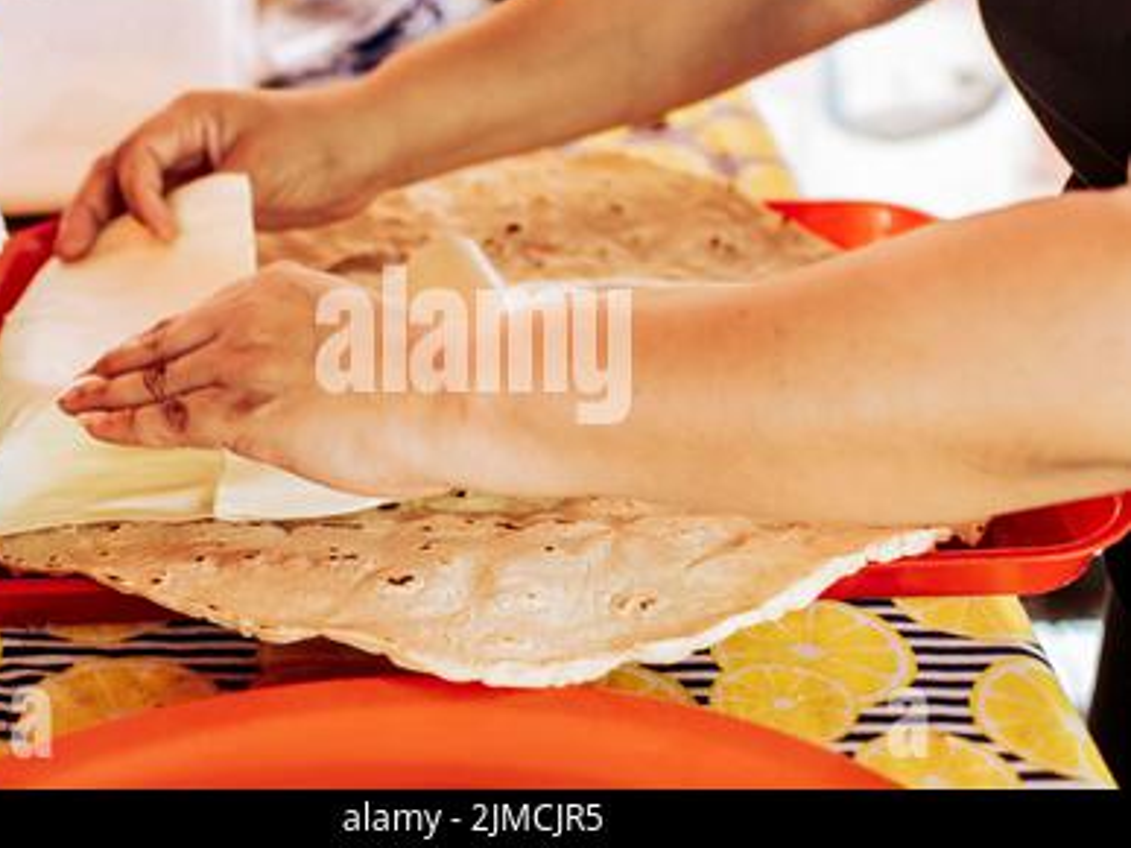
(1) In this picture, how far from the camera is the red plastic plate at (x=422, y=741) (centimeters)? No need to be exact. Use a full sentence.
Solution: From the viewpoint of this photo, the red plastic plate at (x=422, y=741) is 101 cm away.
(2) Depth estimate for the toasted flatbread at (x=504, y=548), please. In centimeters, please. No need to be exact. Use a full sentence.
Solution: The toasted flatbread at (x=504, y=548) appears at a camera distance of 113 cm.
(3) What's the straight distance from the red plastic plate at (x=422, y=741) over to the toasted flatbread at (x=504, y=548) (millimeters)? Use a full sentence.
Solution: Measured in 3D, the distance from the red plastic plate at (x=422, y=741) to the toasted flatbread at (x=504, y=548) is 139 mm.
